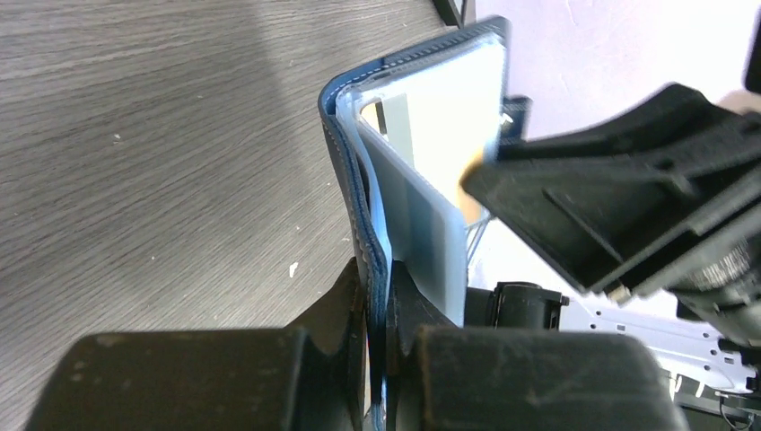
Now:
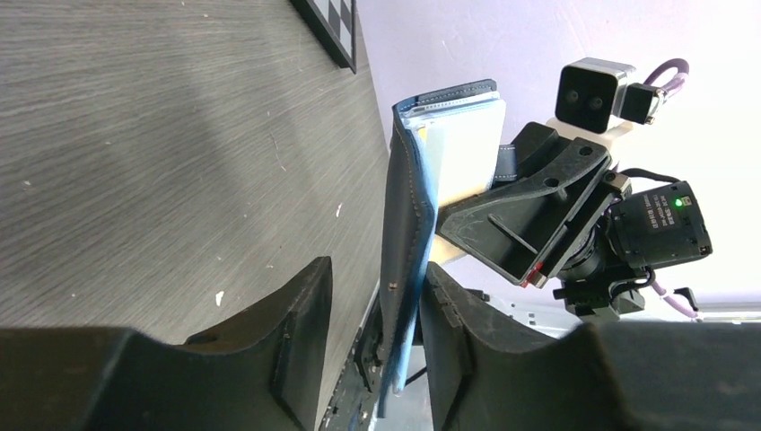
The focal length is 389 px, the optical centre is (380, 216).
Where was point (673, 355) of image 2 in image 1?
on the gripper
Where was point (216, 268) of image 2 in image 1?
[294, 237]
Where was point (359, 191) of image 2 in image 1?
hidden
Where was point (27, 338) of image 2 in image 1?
on the gripper
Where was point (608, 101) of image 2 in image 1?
moved
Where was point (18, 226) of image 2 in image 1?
[105, 183]
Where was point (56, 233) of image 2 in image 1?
[140, 192]
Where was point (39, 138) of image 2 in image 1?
[133, 88]
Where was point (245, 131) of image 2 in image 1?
hidden
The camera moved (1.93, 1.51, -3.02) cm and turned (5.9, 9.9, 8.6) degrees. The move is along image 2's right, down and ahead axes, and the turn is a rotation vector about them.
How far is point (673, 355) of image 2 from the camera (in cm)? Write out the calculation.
Same point in image 1: it moves with the camera, so can't triangulate
Estimated depth ≈ 3.2 cm
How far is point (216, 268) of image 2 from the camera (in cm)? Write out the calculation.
Same point in image 1: (294, 237)
Lens distortion: small
Corrected for the turn = (294, 237) rotated by (-5.9, -9.9, -8.6) degrees = (226, 299)
Parallax in y = 299 − 268 = 31 px
Pixels from centre = 299 − 216 = 83 px
Depth = (focal length × move down − pixels from centre × move ahead) / parallax = (389 × 1.51 − 83 × (-3.02)) / 31 = (587.39 − (-250.66)) / 31 = 838.05 / 31 = 27.0 cm
